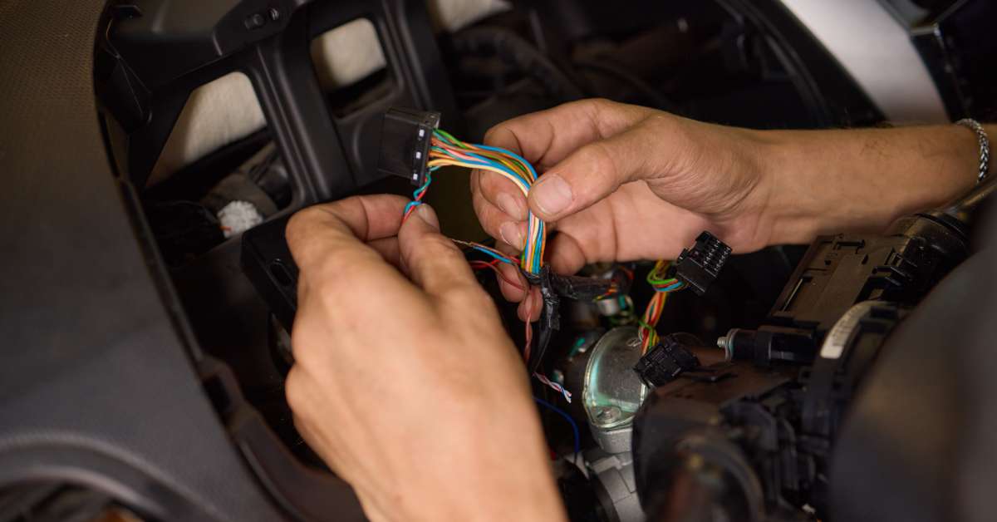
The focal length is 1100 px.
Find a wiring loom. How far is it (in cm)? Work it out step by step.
Location: (532, 247)
Opposite edges: (439, 129), (570, 401)
Span in the image = sqrt((570 - 439)^2 + (401 - 129)^2) = 302 px
Real span: about 10.6 cm
Distance from the camera = focal length * real span / span in the image = 1100 * 10.6 / 302 = 38.6 cm
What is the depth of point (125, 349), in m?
0.316
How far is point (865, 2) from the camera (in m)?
0.547
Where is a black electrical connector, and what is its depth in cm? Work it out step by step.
Location: (407, 143)
Opposite edges: (402, 177), (412, 109)
Span in the image = sqrt((412 - 402)^2 + (177 - 109)^2) = 69 px
Real span: about 2.4 cm
Distance from the camera = focal length * real span / span in the image = 1100 * 2.4 / 69 = 38.3 cm
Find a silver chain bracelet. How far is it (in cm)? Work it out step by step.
Location: (982, 145)
Opposite edges: (971, 118), (986, 175)
Span in the image = sqrt((986 - 971)^2 + (175 - 118)^2) = 59 px
Real span: about 2.7 cm
Distance from the camera = focal length * real span / span in the image = 1100 * 2.7 / 59 = 50.3 cm
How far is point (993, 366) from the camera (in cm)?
28.1
